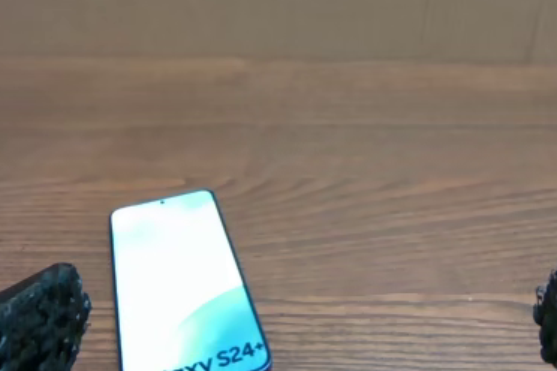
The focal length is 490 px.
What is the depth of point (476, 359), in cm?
26.6
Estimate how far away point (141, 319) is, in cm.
27.0
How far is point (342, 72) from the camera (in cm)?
58.5
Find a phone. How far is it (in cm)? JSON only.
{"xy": [193, 344], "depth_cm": 25.8}
